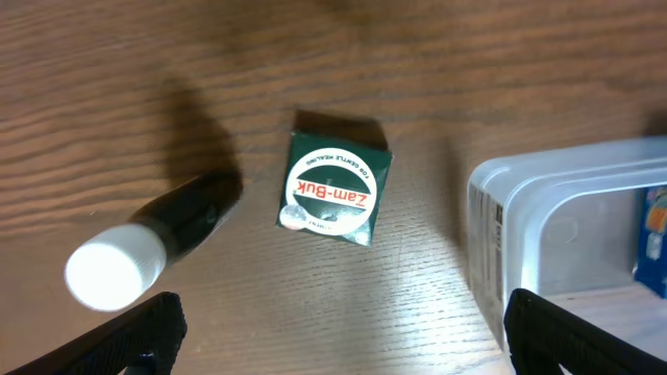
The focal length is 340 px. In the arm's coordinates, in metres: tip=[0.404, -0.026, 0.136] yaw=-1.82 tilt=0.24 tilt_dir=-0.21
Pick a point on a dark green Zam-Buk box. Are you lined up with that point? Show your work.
Dark green Zam-Buk box: pixel (337, 168)
Going straight down, the gripper lands at: (337, 201)
Offset right in the picture ≈ -0.001 m
Offset up in the picture ≈ 0.021 m
Picture right, in the arm's axes = (cos(yaw), sin(yaw)) = (cos(-1.82), sin(-1.82)) = (-0.247, -0.969)
Picture up, in the arm's axes = (-sin(yaw), cos(yaw)) = (0.969, -0.247)
Move = offset right × picture right + offset up × picture up = -0.001 × (-0.247, -0.969) + 0.021 × (0.969, -0.247) = (0.021, -0.004) m
Target = tip + move = (0.404, -0.026) + (0.021, -0.004) = (0.425, -0.030) m
Distance to move = √(0.021² + (-0.004)²) = 0.021 m
Lined up (within 0.02 m)? 0.021 ≥ 0.02, so no
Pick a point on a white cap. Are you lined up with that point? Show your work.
White cap: pixel (115, 267)
Going straight down, the gripper lands at: (337, 201)
Offset right in the picture ≈ -0.088 m
Offset up in the picture ≈ -0.006 m
Picture right, in the arm's axes = (cos(yaw), sin(yaw)) = (cos(-1.82), sin(-1.82)) = (-0.247, -0.969)
Picture up, in the arm's axes = (-sin(yaw), cos(yaw)) = (0.969, -0.247)
Move = offset right × picture right + offset up × picture up = -0.088 × (-0.247, -0.969) + (-0.006) × (0.969, -0.247) = (0.016, 0.087) m
Target = tip + move = (0.404, -0.026) + (0.016, 0.087) = (0.420, 0.061) m
Distance to move = √(0.016² + 0.087²) = 0.088 m
Lined up (within 0.02 m)? 0.088 ≥ 0.02, so no
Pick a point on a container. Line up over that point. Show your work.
Container: pixel (554, 204)
Going straight down, the gripper lands at: (337, 201)
Offset right in the picture ≈ 0.088 m
Offset up in the picture ≈ 0.018 m
Picture right, in the arm's axes = (cos(yaw), sin(yaw)) = (cos(-1.82), sin(-1.82)) = (-0.247, -0.969)
Picture up, in the arm's axes = (-sin(yaw), cos(yaw)) = (0.969, -0.247)
Move = offset right × picture right + offset up × picture up = 0.088 × (-0.247, -0.969) + 0.018 × (0.969, -0.247) = (-0.004, -0.090) m
Target = tip + move = (0.404, -0.026) + (-0.004, -0.090) = (0.400, -0.116) m
Distance to move = √((-0.004)² + (-0.090)²) = 0.090 m
Lined up before the move (within 0.02 m)? 0.090 ≥ 0.02, so no
